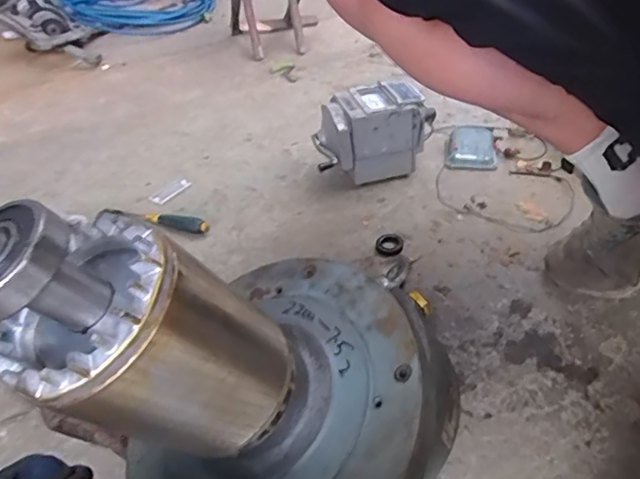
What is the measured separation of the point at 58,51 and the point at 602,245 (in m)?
1.318

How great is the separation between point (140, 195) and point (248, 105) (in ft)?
1.110

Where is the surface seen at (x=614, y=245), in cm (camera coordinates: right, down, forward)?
(35.2, 0.8, 59.0)

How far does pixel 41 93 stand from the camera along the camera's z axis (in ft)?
4.130

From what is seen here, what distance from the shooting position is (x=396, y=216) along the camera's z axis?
0.800m

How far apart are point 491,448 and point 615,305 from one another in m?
0.263

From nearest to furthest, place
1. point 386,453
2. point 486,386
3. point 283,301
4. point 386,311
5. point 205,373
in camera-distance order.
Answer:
1. point 205,373
2. point 386,453
3. point 386,311
4. point 283,301
5. point 486,386

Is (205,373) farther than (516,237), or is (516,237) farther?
(516,237)

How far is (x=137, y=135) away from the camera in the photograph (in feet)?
3.517

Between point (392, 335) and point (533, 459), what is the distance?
0.841 ft

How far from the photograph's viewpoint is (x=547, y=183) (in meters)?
0.838

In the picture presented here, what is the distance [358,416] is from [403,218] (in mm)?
489

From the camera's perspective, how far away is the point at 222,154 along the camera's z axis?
98.7cm

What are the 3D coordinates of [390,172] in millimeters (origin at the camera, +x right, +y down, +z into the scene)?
(120, -112, 865)

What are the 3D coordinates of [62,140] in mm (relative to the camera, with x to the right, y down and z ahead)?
(-486, -192, 1091)

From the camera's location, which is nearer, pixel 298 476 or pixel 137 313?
pixel 137 313

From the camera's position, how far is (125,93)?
4.011 ft

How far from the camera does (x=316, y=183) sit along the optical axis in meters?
0.896

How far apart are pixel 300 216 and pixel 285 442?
515 mm

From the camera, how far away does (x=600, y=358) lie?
57.1 centimetres

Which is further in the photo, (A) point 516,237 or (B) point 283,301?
(A) point 516,237

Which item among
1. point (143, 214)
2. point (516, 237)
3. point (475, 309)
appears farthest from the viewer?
point (143, 214)

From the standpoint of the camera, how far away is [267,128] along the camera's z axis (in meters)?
1.049
